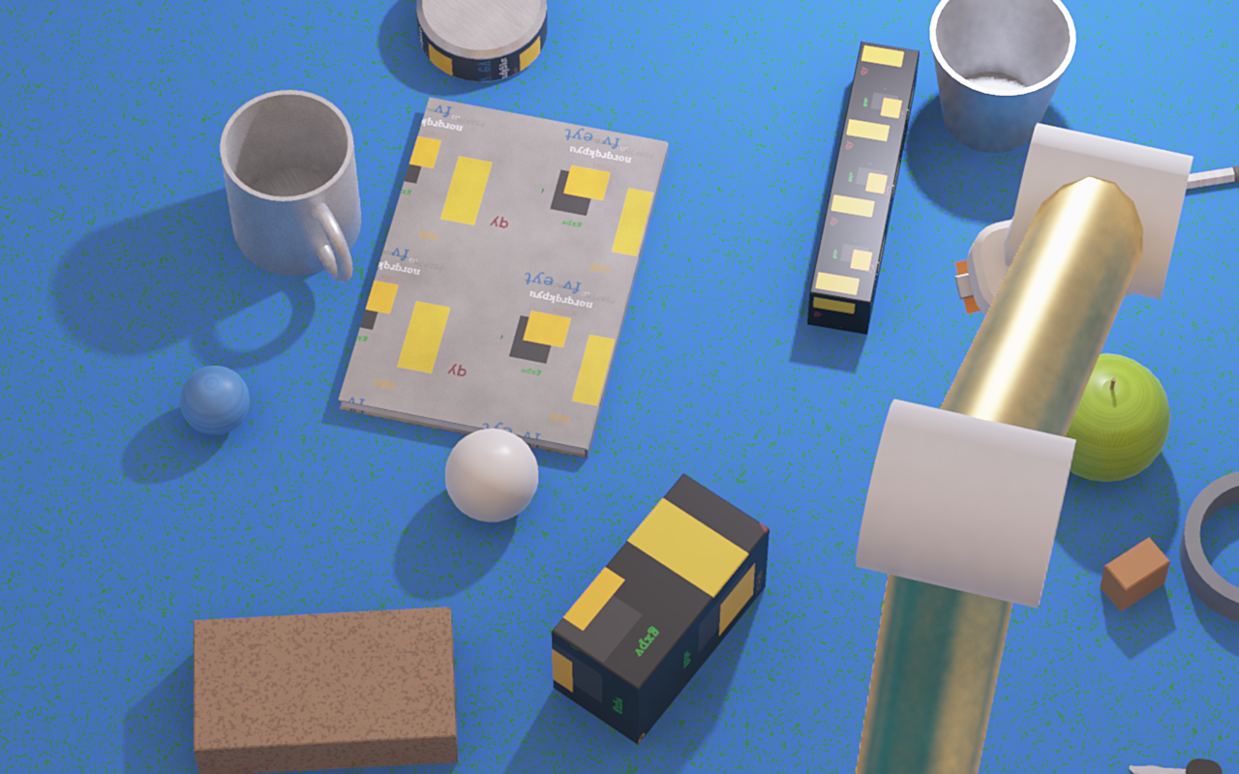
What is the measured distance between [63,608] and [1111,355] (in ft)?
2.143

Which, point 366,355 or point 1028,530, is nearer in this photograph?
point 1028,530

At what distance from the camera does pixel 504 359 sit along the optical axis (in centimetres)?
239.7

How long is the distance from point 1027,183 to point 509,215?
25.67 inches

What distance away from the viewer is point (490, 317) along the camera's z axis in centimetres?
241.2

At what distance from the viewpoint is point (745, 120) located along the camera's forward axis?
2.501 m

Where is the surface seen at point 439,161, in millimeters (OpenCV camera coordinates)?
(-115, -145, 2471)

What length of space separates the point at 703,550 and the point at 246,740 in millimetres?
288

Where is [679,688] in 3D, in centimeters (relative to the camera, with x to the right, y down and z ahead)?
(3.6, 17.9, 229.0)

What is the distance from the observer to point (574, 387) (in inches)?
93.98

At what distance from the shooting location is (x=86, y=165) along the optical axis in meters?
2.484

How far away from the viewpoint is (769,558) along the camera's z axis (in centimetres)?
234.1

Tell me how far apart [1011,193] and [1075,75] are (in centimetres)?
10.2

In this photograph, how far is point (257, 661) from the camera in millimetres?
2265

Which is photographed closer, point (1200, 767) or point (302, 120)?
point (1200, 767)

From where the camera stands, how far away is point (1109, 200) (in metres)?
1.833

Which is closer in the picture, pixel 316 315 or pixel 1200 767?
pixel 1200 767
